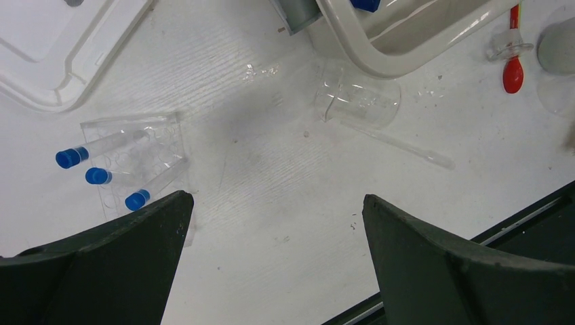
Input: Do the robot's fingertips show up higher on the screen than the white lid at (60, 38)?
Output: No
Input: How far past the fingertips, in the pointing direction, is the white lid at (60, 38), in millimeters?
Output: About 170 millimeters
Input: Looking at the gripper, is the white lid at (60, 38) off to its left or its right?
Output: Left
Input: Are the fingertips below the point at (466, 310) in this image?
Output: No
